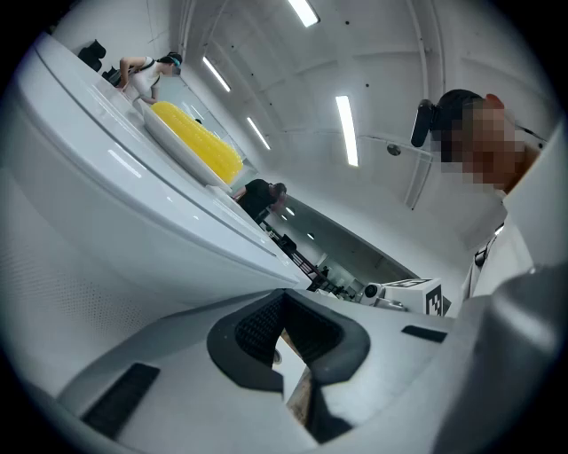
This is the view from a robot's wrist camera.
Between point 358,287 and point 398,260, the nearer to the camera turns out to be point 398,260.
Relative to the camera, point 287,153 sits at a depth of 4.76m.
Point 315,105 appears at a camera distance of 2.48m.
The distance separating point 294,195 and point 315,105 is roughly 2.55m.
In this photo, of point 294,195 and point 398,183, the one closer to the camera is point 398,183.
